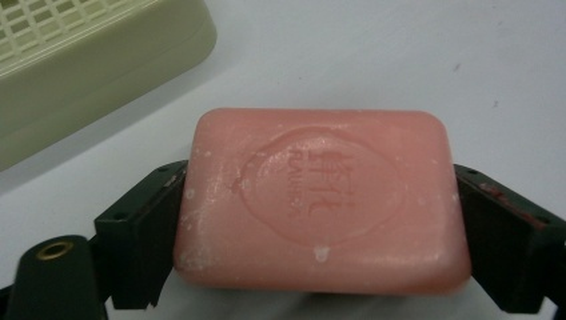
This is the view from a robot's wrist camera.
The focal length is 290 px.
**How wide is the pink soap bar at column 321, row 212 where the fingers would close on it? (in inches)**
1.8 in.

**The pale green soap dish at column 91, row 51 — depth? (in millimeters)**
100 mm.

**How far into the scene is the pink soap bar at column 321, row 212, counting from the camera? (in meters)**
0.069 m.

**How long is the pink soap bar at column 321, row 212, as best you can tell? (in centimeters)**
7.0 cm.

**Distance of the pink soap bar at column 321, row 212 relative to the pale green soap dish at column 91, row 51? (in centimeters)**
9.6 cm.

